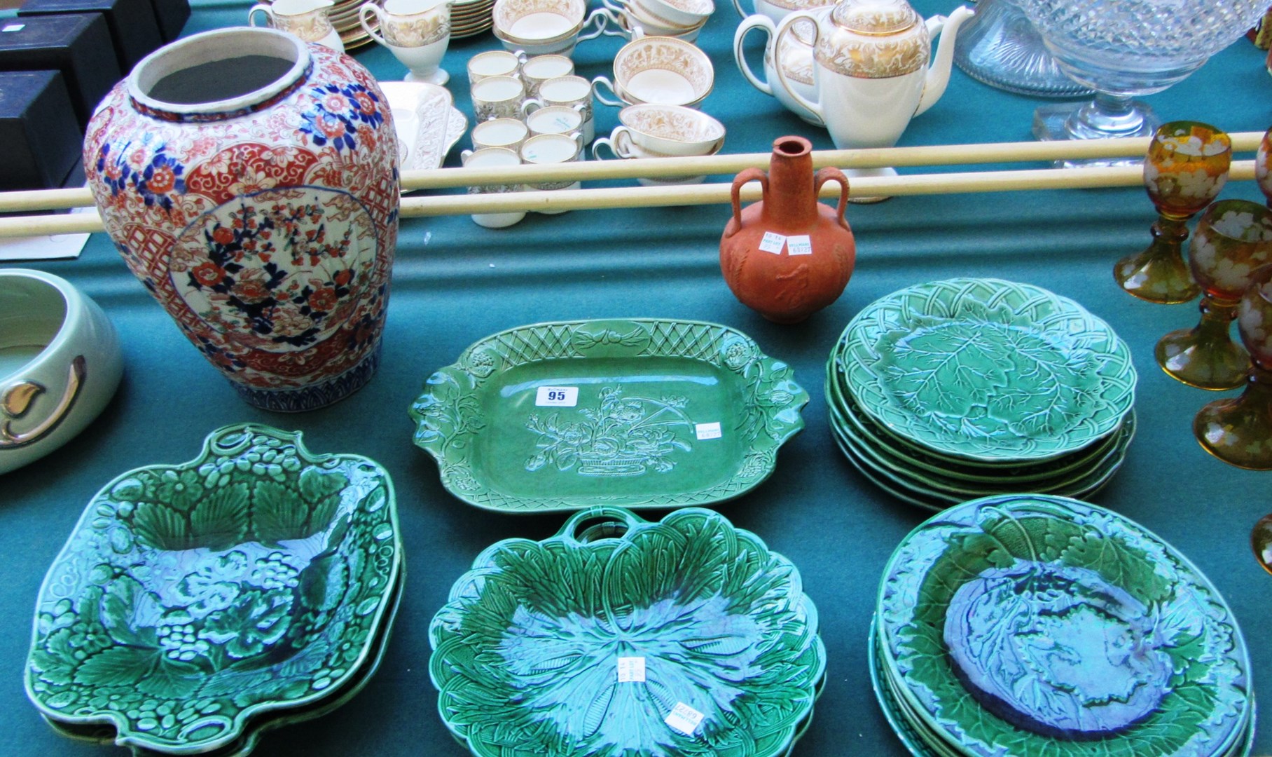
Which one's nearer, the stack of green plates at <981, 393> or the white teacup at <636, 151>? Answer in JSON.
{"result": "stack of green plates"}

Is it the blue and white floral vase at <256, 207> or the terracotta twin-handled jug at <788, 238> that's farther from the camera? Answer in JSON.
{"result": "terracotta twin-handled jug"}

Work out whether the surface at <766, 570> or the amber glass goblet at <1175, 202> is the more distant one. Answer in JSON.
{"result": "amber glass goblet at <1175, 202>"}

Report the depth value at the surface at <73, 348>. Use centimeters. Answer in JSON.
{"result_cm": 98.6}

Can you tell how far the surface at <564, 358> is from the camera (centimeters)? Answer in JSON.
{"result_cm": 103.0}

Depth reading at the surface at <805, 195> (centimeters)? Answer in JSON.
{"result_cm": 99.5}

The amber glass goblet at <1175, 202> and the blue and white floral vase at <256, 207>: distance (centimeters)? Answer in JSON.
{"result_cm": 62.3}

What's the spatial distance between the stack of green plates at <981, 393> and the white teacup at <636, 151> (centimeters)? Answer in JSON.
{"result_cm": 40.8}

